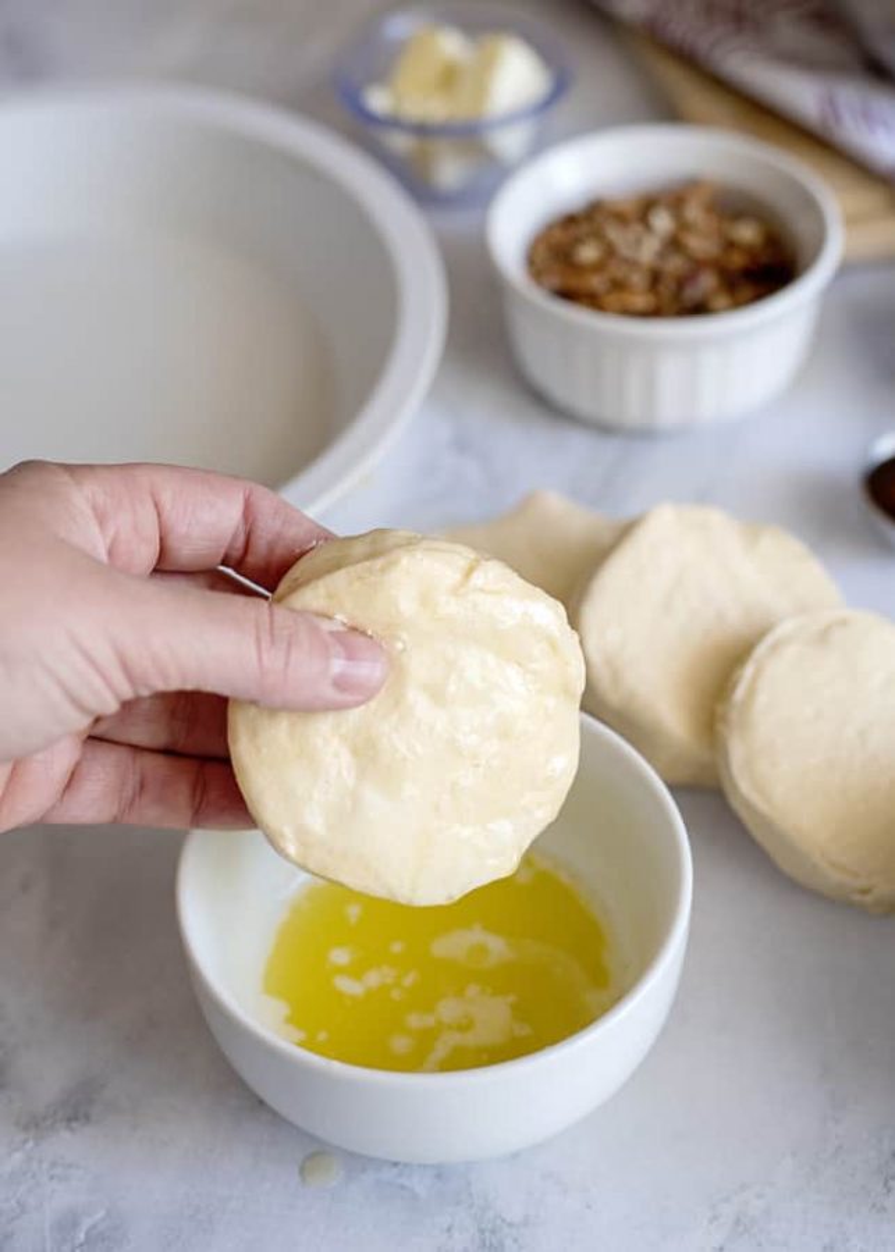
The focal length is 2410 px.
Can you estimate how wide the white fluted ramekin @ 663,347 actually is? Give it in centimetres. Roughly is fine. Tell me briefly. Measured across, the white fluted ramekin @ 663,347 comes to 10 cm.
Can you estimate how wide the raw biscuit dough @ 425,722 actually is? Give it in centimetres. Roughly is fine. Tell me briefly. Measured across, the raw biscuit dough @ 425,722 comes to 7 cm.
Can you estimate how wide the white ceramic bowl @ 486,1099 actually is? Give it in centimetres. Roughly is fine. Tell me briefly. Measured across, the white ceramic bowl @ 486,1099 comes to 10 cm.
